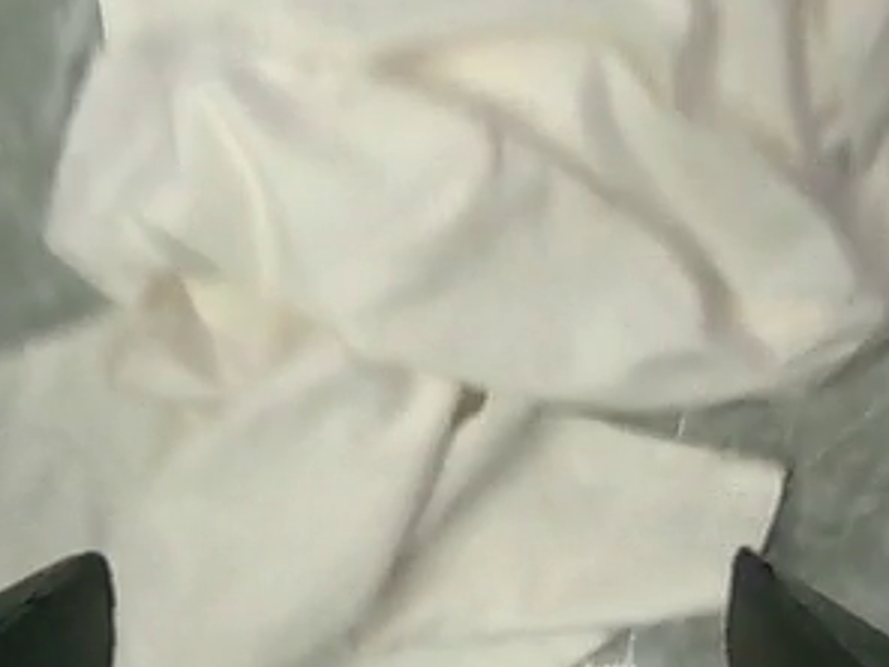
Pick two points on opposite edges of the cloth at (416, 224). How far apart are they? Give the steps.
Physical size ≈ 26.9 cm
Edges: (80, 104), (827, 371)
Size in the image = √((827 − 80)² + (371 − 104)²) = 793 px
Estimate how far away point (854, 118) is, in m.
0.35
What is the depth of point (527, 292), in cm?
34.8
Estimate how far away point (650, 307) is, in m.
0.35
